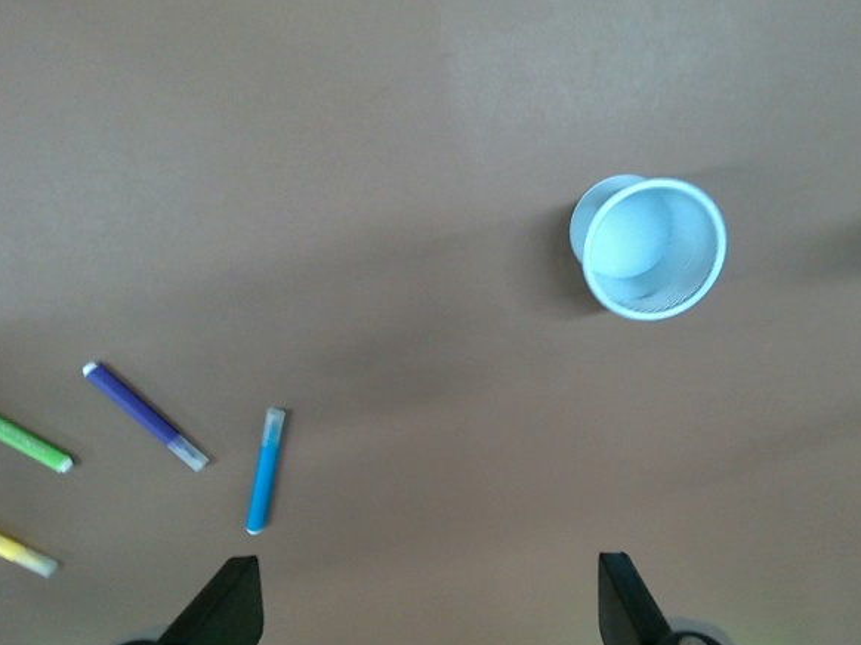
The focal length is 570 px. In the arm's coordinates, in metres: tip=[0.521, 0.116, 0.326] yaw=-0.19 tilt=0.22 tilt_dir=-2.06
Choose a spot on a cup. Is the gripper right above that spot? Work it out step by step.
Cup: pixel (647, 235)
Where the gripper would land: (475, 300)
Error right in the image ≈ 0.133 m
Error up in the image ≈ 0.053 m
Image right, in the arm's axes = (cos(yaw), sin(yaw)) = (cos(-0.19), sin(-0.19)) = (0.982, -0.189)
Image up, in the arm's axes = (-sin(yaw), cos(yaw)) = (0.189, 0.982)
Move = error right * image right + error up * image up = 0.133 * (0.982, -0.189) + 0.053 * (0.189, 0.982) = (0.141, 0.027) m
New position = tip + move = (0.521, 0.116) + (0.141, 0.027) = (0.662, 0.143) m
Distance to move = sqrt(0.141^2 + 0.027^2) = 0.144 m
Lined up (within 0.02 m)? 0.144 >= 0.02, so no
